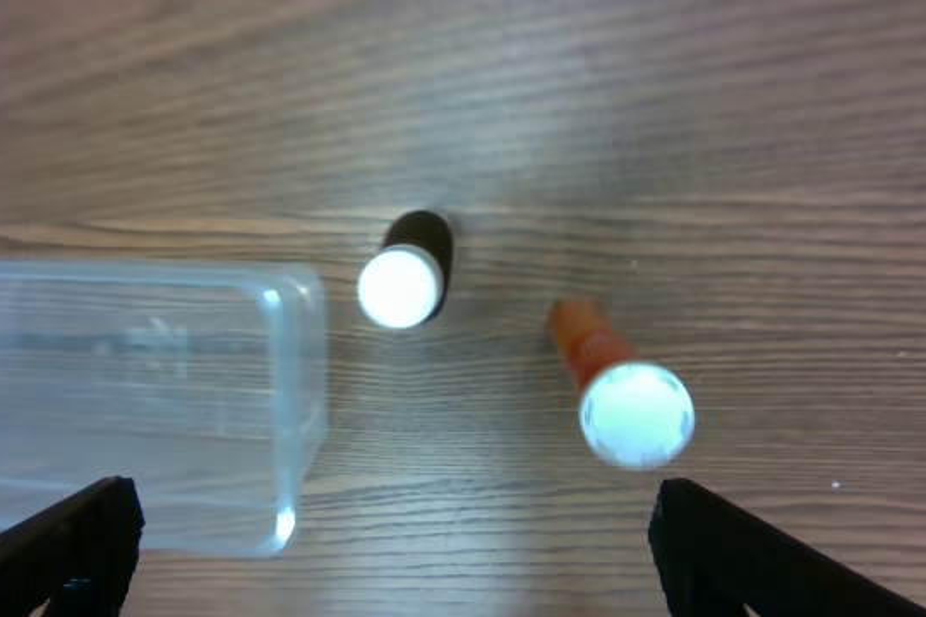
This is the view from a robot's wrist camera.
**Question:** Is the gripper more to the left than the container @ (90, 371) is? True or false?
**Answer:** false

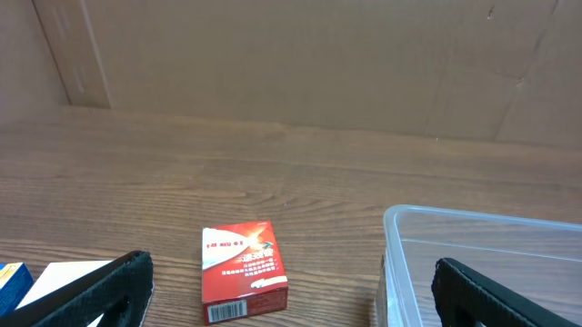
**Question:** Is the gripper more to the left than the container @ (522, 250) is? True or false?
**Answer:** true

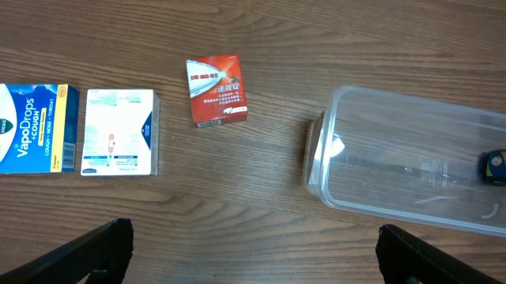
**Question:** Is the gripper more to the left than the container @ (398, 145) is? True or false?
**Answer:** true

